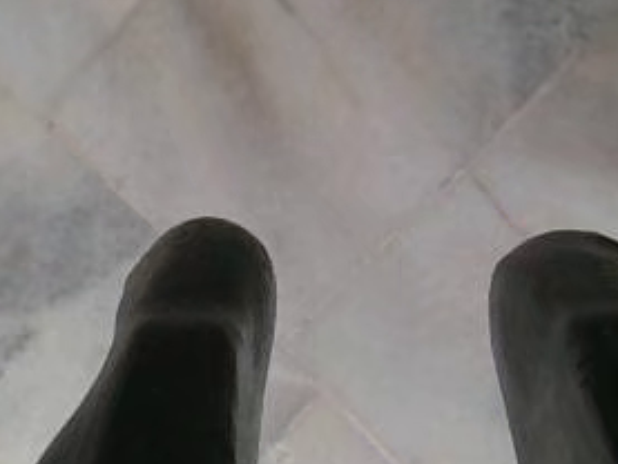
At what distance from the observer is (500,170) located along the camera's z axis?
637mm

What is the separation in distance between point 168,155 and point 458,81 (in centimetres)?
22.2

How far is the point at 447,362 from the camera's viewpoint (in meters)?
0.644

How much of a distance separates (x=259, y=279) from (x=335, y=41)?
0.574 meters

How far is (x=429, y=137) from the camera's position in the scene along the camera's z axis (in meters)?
0.647

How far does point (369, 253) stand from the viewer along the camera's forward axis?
65.6cm

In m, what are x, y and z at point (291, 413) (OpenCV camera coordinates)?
(-0.014, 0.133, 0.669)

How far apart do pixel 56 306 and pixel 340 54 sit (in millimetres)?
292

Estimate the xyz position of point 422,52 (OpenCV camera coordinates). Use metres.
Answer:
(0.081, -0.128, 0.648)

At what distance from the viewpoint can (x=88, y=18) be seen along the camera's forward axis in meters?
0.704

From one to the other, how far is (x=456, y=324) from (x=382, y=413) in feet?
0.274

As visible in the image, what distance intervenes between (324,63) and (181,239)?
1.867ft

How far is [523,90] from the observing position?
0.634 metres

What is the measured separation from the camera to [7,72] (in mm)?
720

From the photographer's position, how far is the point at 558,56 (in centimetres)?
62.9

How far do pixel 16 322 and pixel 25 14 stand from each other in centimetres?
24.3

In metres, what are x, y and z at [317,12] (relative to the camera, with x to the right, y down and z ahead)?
(0.006, -0.161, 0.665)

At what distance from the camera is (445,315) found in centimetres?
64.5
